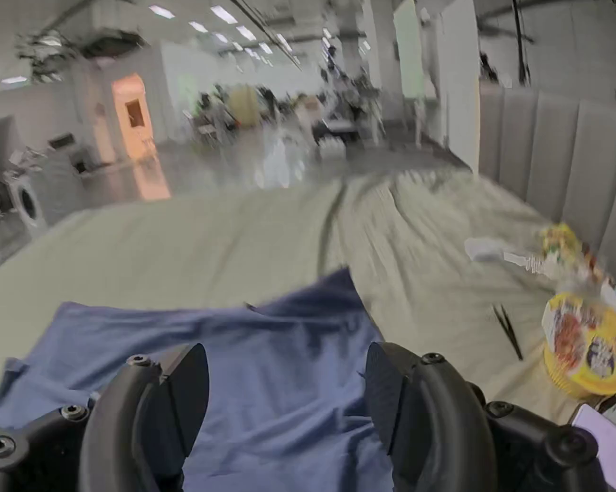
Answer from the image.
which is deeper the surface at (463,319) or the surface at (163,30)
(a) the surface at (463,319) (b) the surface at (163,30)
(b)
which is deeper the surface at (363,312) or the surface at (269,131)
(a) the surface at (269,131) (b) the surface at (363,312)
(a)
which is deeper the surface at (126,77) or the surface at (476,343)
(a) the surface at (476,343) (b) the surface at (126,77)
(b)
